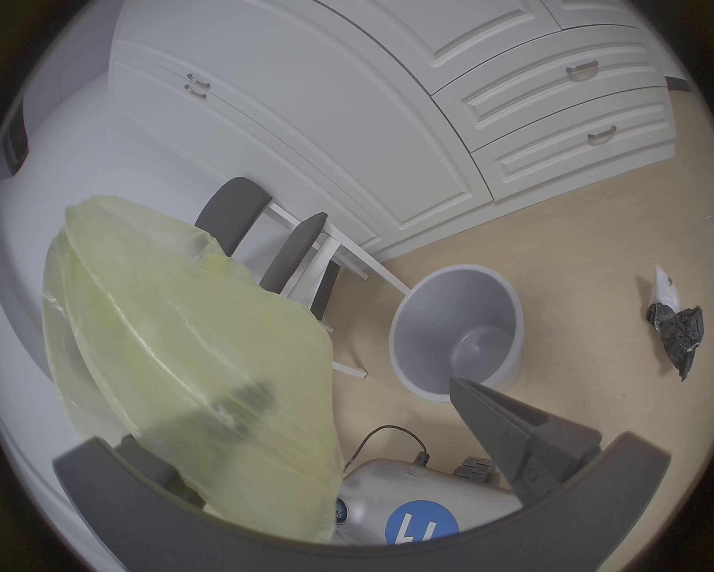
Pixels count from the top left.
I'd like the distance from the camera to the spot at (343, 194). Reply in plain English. I'd say 652 mm.
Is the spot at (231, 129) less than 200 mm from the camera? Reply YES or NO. NO
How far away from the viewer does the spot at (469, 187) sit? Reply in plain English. Approximately 494 mm.
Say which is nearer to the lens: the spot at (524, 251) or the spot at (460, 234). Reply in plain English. The spot at (524, 251) sits closer.
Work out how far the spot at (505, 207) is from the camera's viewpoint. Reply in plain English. It's roughly 506 mm from the lens.
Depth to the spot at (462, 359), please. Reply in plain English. Somewhere near 441 mm.
